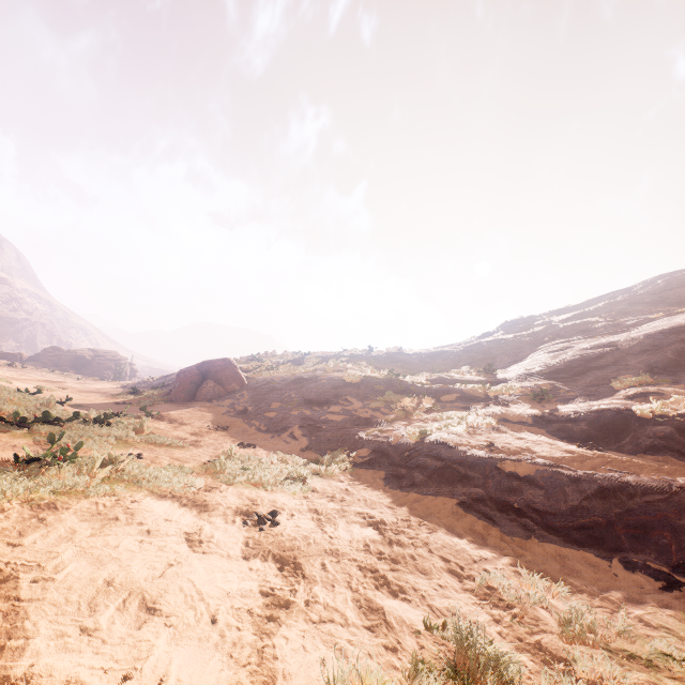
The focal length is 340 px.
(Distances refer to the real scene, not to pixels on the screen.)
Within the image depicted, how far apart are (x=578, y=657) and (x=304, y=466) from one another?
6.01 m

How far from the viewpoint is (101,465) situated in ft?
17.5

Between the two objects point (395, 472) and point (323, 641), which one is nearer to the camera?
point (323, 641)

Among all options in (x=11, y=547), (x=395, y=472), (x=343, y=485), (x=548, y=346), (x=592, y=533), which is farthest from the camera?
(x=548, y=346)

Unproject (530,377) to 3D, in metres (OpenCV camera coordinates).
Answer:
(7.83, 1.45, 14.28)

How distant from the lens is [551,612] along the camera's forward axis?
3.36 m

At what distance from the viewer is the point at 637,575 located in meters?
4.02

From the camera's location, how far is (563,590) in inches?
144

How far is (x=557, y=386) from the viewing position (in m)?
12.3

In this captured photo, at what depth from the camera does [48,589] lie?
238cm

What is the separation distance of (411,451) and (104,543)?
6206 millimetres

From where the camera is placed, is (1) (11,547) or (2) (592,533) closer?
(1) (11,547)

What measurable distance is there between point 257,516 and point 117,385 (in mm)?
32990

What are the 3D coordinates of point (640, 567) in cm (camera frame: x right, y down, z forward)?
(363, 274, 417)

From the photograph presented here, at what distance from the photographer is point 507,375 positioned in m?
15.8

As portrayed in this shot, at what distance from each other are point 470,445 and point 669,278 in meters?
29.6

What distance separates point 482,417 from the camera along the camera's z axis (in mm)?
9719

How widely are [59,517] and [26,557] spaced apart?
0.85 meters

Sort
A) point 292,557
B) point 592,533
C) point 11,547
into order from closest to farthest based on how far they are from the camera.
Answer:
point 11,547
point 292,557
point 592,533

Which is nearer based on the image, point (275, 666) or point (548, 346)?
point (275, 666)

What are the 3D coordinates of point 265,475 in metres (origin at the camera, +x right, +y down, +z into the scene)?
(-1.44, 2.50, 6.43)

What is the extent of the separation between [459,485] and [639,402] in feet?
19.3

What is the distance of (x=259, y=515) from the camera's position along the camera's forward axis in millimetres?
4648
